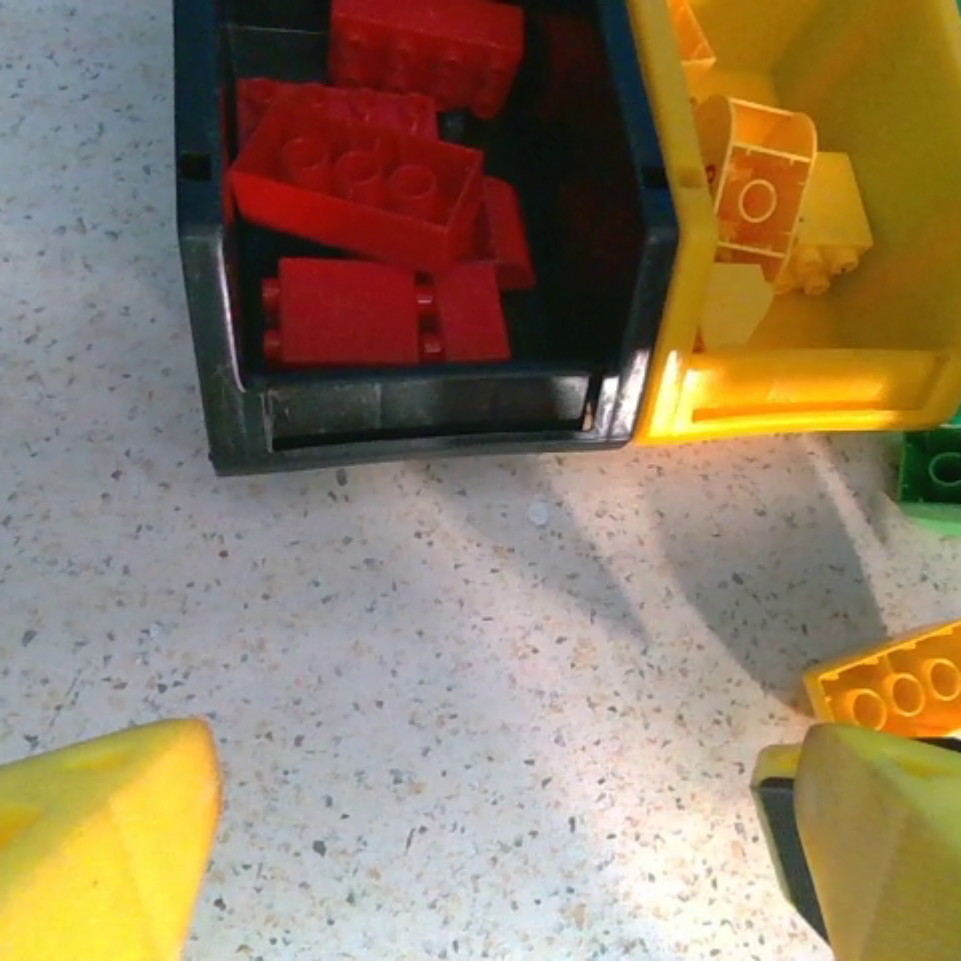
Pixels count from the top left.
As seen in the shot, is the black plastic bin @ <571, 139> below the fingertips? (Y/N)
N.
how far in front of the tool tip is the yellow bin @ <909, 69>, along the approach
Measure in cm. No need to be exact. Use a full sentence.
The forward offset of the yellow bin @ <909, 69> from the gripper's fingertips along the gripper's axis is 23 cm.
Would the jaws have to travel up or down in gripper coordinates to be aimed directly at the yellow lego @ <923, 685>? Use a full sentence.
To aim directly at the yellow lego @ <923, 685>, the end effector must shift, in its own frame, down.
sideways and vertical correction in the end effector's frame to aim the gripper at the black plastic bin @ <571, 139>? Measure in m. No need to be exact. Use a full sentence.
In the gripper frame, pointing the fingers straight at the black plastic bin @ <571, 139> calls for a shift of 0.02 m right and 0.06 m up.
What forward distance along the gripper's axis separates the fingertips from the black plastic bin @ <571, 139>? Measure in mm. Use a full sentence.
The fingertips would come level with the black plastic bin @ <571, 139> after a forward move of 191 mm.
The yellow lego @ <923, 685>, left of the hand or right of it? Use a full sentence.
To line up with the yellow lego @ <923, 685>, the gripper must shift right.
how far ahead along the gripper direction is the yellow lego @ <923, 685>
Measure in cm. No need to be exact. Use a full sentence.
Depth-wise, along the approach, the yellow lego @ <923, 685> lies in front of the fingers by 13 cm.
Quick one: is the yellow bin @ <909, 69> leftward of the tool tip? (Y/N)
N
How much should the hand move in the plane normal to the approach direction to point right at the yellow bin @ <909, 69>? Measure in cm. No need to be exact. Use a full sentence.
To center the yellow bin @ <909, 69> on the tool axis, the gripper moves 14 cm right and 8 cm up.
